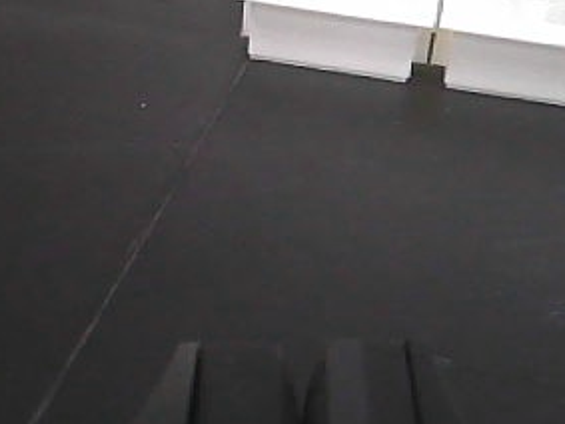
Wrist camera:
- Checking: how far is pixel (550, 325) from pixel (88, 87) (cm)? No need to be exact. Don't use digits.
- thirty-seven centimetres
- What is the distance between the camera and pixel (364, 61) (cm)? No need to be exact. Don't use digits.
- seventy-eight centimetres
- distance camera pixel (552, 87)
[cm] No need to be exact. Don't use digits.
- seventy-seven centimetres
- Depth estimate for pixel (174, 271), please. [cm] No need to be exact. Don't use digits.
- fifty centimetres
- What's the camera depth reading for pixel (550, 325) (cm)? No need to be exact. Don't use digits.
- forty-nine centimetres
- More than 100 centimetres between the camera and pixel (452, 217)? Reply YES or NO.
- NO
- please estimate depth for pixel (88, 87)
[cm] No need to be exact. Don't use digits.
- seventy centimetres
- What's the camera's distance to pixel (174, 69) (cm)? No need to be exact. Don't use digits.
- seventy-five centimetres
